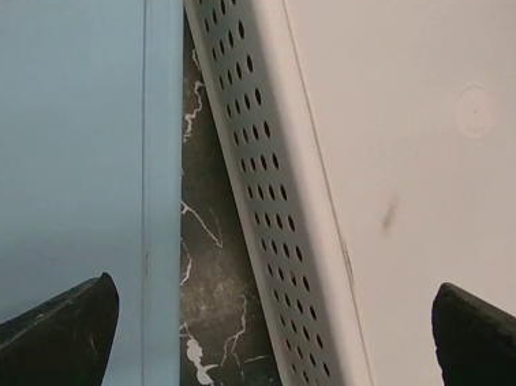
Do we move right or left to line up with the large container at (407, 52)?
Right, judging by the image.
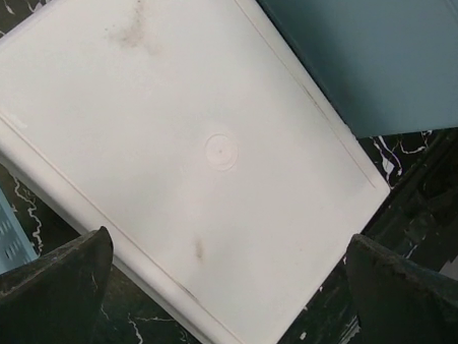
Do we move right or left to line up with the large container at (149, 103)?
Left, judging by the image.
